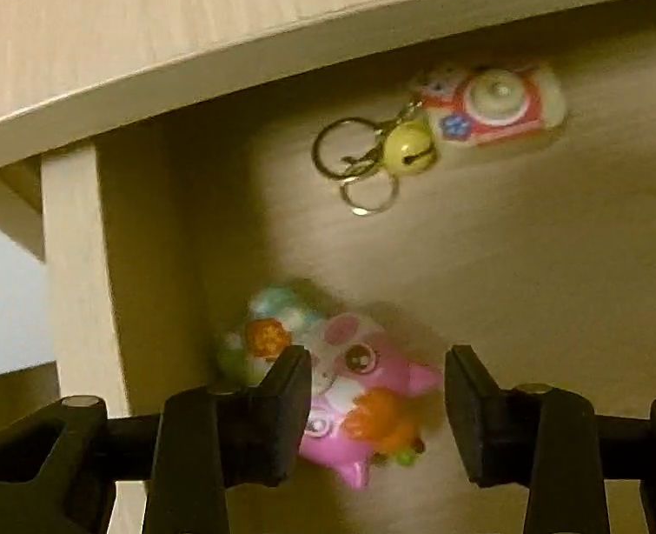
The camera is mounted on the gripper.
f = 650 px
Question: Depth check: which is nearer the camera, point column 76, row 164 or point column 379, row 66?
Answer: Point column 76, row 164.

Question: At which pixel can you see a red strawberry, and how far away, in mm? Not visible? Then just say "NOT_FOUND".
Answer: NOT_FOUND

